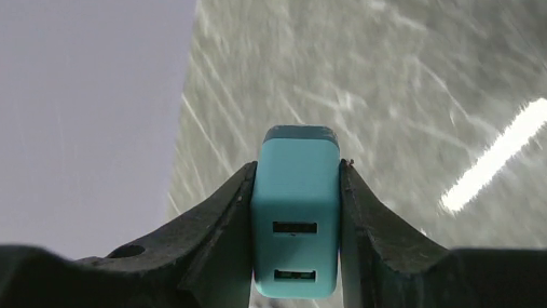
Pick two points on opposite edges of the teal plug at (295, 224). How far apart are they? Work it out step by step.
Actual size ≈ 5.6 cm
Opposite edges: (295, 125), (295, 297)
Apparent size = 297 - 125 = 172 px
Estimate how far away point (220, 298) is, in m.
0.095
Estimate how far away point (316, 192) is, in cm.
12.0
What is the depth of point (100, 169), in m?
0.369
